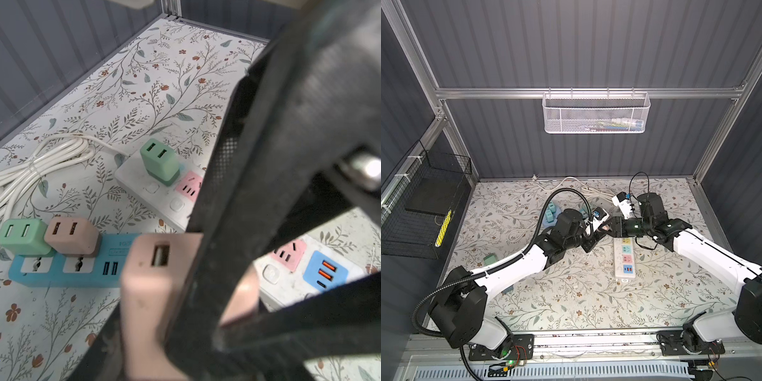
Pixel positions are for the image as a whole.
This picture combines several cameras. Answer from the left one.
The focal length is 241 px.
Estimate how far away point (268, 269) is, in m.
0.247
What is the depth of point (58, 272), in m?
0.263
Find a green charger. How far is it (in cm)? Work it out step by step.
Location: (159, 162)
Edges: (141, 148), (179, 174)
Apparent size = sqrt((179 - 141)**2 + (174 - 148)**2) = 46 px
Real size ~ 5.5 cm
Distance = focal length * real size / apparent size = 241 * 5.5 / 46 = 28.8 cm
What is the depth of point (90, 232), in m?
0.252
